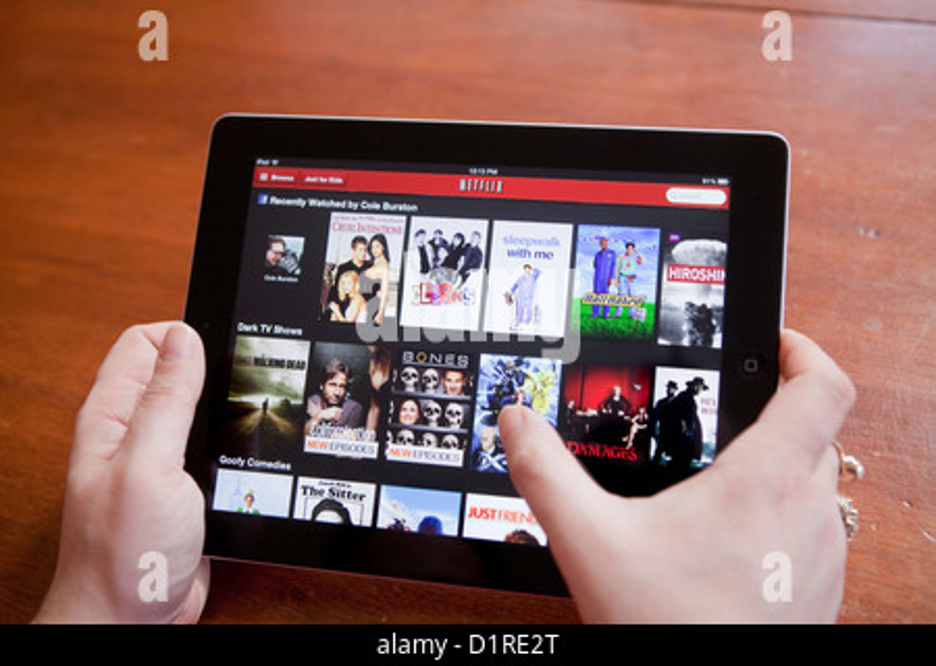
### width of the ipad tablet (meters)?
Probably around 0.244 meters.

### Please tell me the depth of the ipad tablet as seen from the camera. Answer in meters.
About 0.366 meters.

